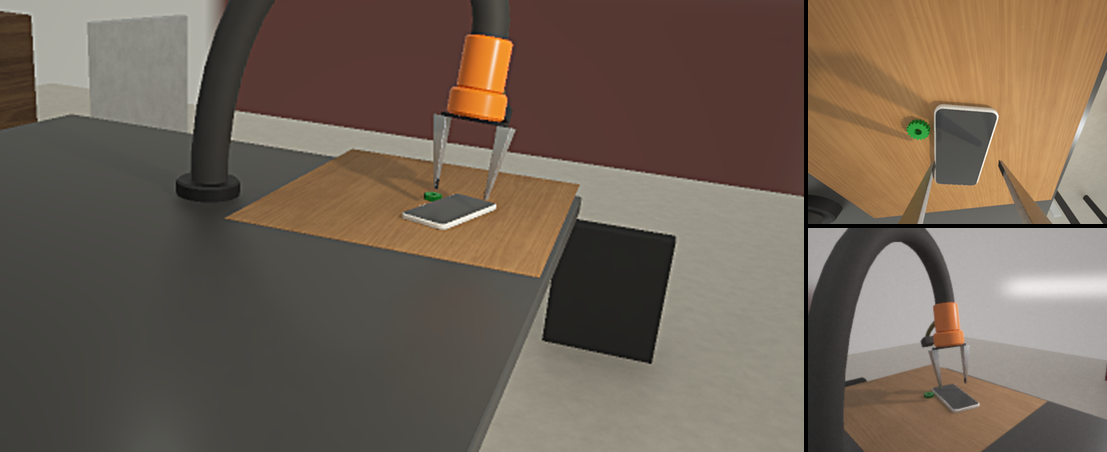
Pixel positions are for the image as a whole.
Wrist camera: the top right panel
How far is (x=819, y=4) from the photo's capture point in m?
0.09

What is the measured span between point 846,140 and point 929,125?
12.0 cm

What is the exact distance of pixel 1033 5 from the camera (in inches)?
3.55

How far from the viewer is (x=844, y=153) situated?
0.17 metres

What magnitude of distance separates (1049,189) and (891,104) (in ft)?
1.04

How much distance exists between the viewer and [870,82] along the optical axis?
12.0 centimetres

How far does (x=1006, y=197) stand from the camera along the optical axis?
0.793 ft

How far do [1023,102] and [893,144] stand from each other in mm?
178

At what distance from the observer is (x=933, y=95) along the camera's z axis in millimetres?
127

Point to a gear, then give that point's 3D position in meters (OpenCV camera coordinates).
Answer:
(917, 132), at (-0.051, 0.026, 0.148)

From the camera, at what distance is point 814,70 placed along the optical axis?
4.48 inches

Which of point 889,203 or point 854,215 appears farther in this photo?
point 854,215

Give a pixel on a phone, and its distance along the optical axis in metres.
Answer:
(961, 142), 0.152 metres

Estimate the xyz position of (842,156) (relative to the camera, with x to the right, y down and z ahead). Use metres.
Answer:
(-0.176, 0.069, 0.177)

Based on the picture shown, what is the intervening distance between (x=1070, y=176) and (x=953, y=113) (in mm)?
2565

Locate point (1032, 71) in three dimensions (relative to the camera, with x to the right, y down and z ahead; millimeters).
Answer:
(74, -40, 115)

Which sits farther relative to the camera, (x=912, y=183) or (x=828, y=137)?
(x=912, y=183)

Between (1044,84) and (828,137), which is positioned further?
(828,137)

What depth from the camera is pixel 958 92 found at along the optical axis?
126 mm
